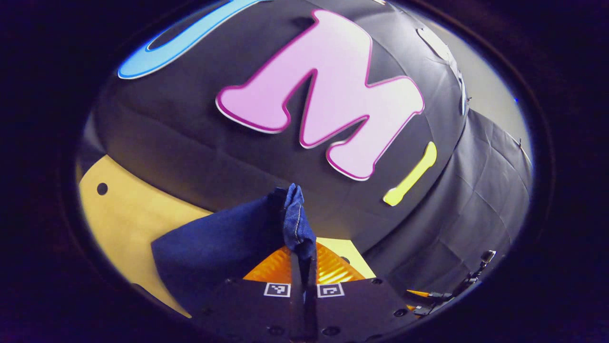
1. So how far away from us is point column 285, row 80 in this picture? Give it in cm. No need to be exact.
18cm
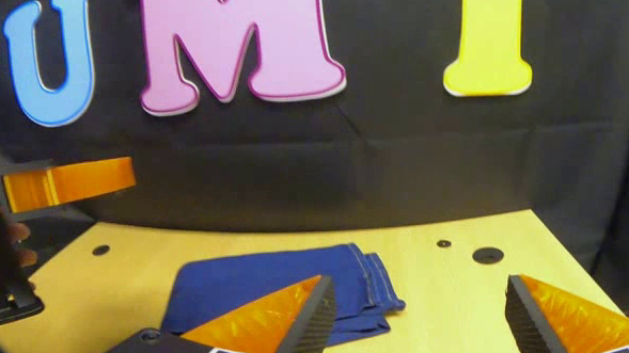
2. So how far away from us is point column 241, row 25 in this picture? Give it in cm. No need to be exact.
44cm
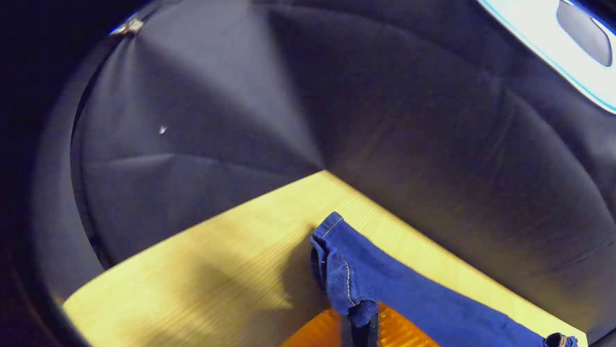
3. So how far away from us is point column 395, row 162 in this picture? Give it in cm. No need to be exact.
31cm
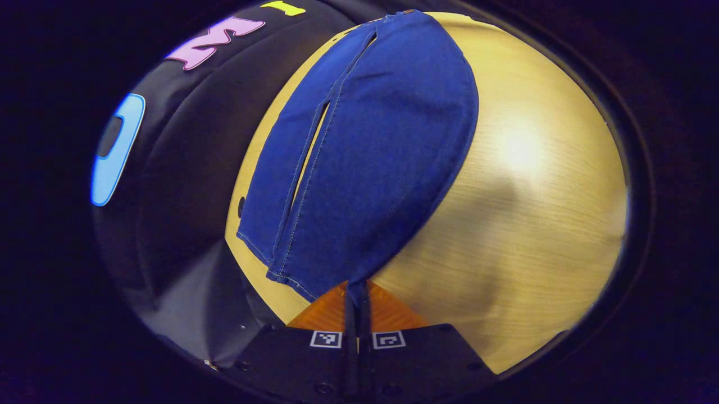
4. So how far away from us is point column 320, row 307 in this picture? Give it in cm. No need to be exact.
9cm
